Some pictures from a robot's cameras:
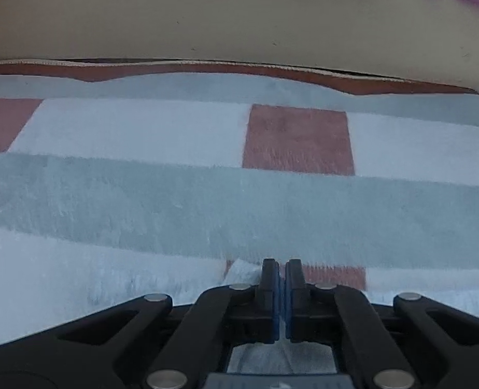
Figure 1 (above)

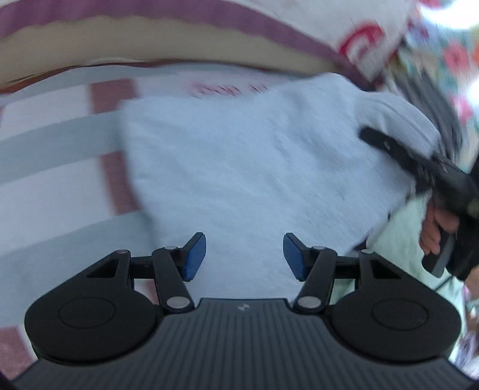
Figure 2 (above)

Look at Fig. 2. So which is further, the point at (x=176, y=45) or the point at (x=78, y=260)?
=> point at (x=176, y=45)
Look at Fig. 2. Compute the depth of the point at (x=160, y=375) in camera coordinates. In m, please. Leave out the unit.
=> 0.035
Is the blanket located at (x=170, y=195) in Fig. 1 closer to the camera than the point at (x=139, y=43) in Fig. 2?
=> Yes
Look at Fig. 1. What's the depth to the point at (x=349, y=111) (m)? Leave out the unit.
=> 0.279
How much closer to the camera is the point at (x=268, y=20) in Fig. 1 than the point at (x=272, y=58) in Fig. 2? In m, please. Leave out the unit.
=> 0.140
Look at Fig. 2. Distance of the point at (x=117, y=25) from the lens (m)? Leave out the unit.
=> 0.218
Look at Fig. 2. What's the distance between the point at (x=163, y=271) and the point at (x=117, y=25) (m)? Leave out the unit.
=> 0.345
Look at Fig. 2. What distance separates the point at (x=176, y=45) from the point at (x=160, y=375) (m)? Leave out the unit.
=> 0.416
